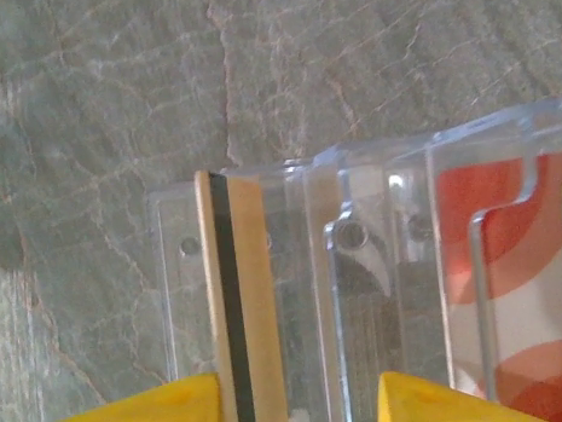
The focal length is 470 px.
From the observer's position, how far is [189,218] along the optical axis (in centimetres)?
16.4

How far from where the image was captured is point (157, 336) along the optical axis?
0.163 m

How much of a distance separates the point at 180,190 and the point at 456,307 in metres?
0.103

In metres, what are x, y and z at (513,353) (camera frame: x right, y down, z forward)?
(0.043, 0.026, 0.085)

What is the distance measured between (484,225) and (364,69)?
0.094 m

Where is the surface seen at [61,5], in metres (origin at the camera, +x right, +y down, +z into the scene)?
(-0.075, -0.070, 0.165)

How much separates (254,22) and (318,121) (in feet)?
0.134

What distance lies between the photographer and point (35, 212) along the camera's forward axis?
0.537ft

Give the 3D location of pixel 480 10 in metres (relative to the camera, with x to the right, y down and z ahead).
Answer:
(0.071, -0.072, 0.165)

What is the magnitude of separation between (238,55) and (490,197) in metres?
0.108

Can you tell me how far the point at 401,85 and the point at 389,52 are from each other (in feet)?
0.040

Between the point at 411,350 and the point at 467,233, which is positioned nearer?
the point at 467,233

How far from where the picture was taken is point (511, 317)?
85 mm

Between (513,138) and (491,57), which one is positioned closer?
(513,138)

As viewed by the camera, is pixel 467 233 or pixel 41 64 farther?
pixel 41 64

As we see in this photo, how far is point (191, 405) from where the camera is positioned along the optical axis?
76 mm

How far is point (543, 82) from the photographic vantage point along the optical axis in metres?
0.165

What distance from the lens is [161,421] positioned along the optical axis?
0.072 meters

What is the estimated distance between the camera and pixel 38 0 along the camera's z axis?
165 mm

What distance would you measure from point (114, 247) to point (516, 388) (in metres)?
0.130

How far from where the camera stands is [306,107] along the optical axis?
165 mm
